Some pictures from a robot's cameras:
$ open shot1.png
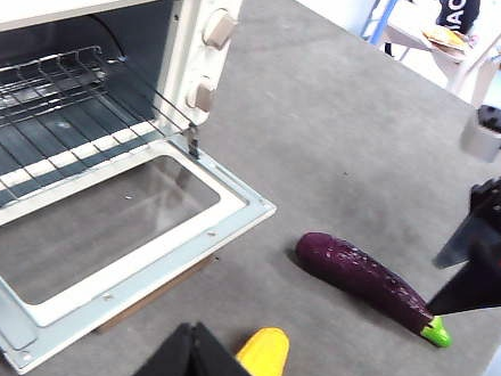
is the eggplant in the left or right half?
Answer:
Right.
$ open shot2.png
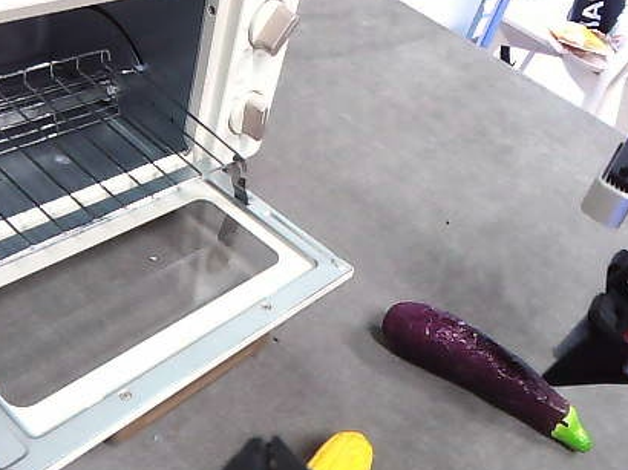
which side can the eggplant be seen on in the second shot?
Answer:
Right.
